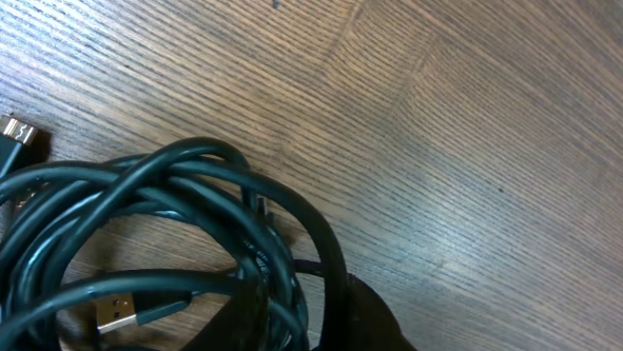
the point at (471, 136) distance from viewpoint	16.5 centimeters
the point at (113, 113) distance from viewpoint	12.2 centimeters
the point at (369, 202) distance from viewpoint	15.8 centimeters
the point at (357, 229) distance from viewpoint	15.9 centimeters
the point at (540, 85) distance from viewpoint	17.0 centimeters
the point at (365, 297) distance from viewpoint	7.9 centimeters
